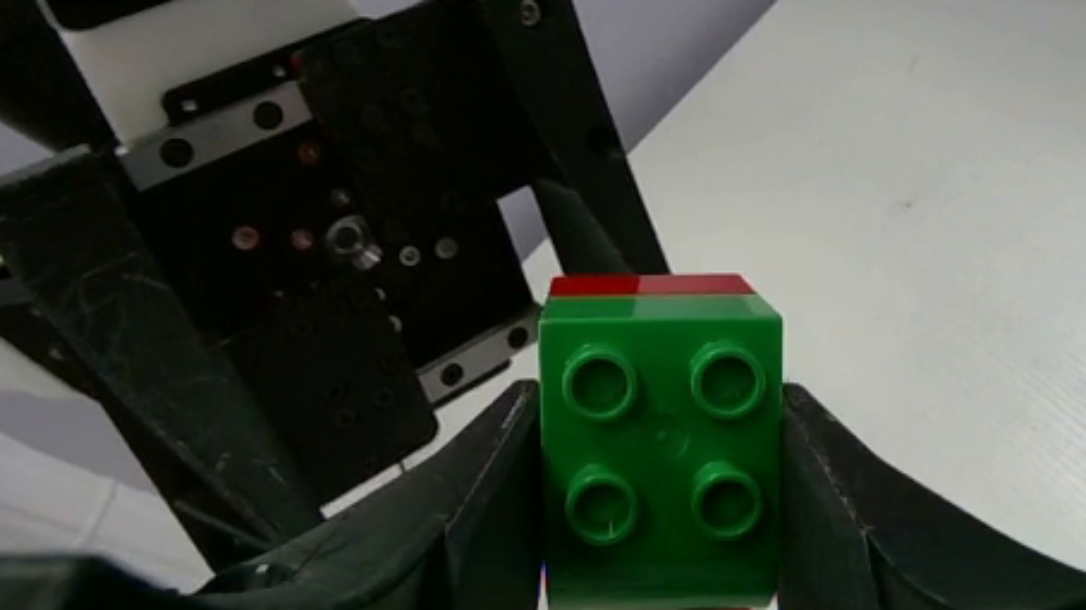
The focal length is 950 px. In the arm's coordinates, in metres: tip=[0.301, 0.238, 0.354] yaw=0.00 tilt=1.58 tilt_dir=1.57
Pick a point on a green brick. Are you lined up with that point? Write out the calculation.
Green brick: pixel (661, 386)
Where the gripper would land if it went straight down: (656, 400)
Offset right in the picture ≈ 0.014 m
Offset up in the picture ≈ -0.013 m
Picture right, in the arm's axes = (cos(yaw), sin(yaw)) = (cos(0.00), sin(0.00)) = (1.000, 0.000)
Picture up, in the arm's axes = (-sin(yaw), cos(yaw)) = (0.000, 1.000)
Move = offset right * picture right + offset up * picture up = 0.014 * (1.000, 0.000) + (-0.013) * (0.000, 1.000) = (0.014, -0.013) m
New position = tip + move = (0.301, 0.238) + (0.014, -0.013) = (0.315, 0.225) m
Length of the move = sqrt(0.014^2 + (-0.013)^2) = 0.019 m
Lined up (within 0.02 m)? 0.019 < 0.02, so yes
